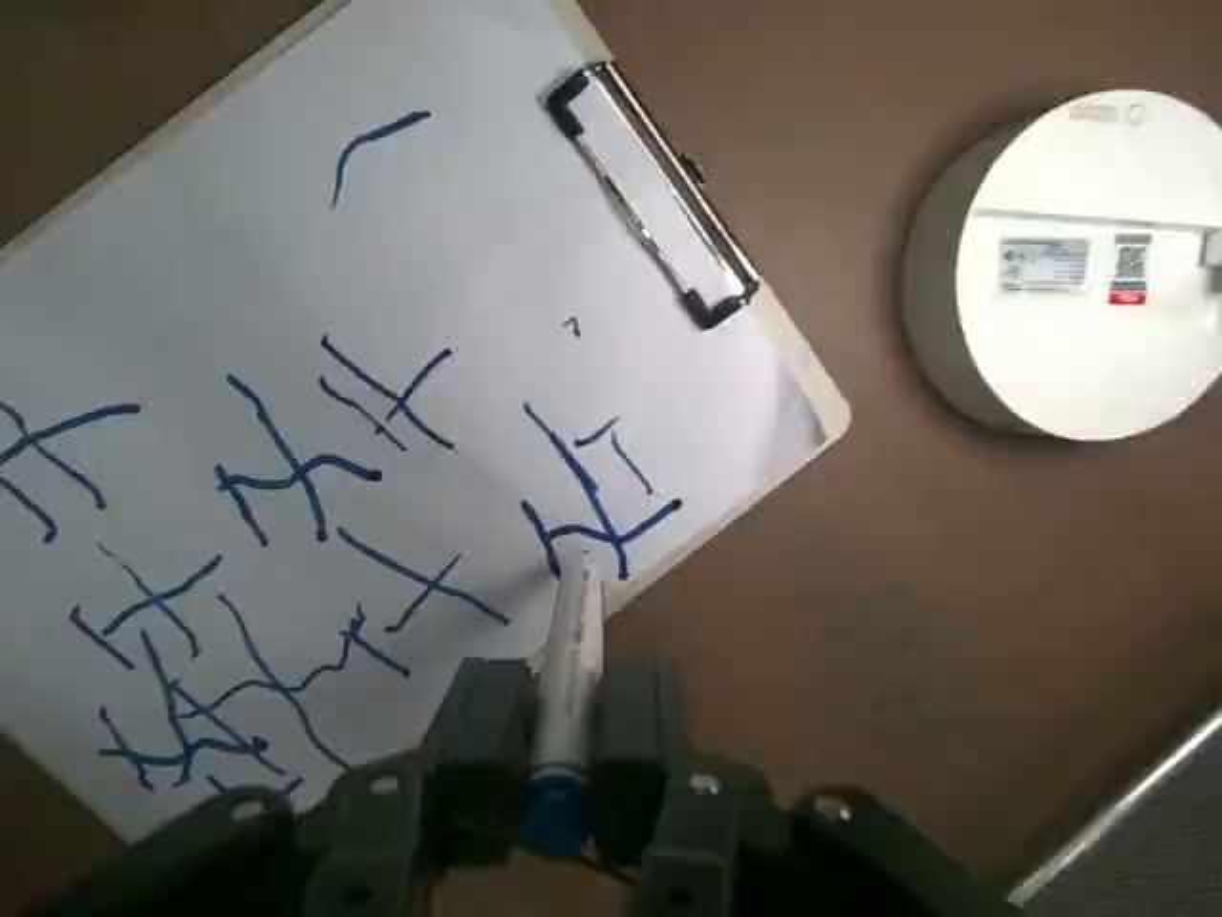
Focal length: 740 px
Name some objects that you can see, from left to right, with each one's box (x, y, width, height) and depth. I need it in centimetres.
white paper sheet: [0, 0, 848, 837], 25.2 cm
round white device: [903, 90, 319, 351], 25.6 cm

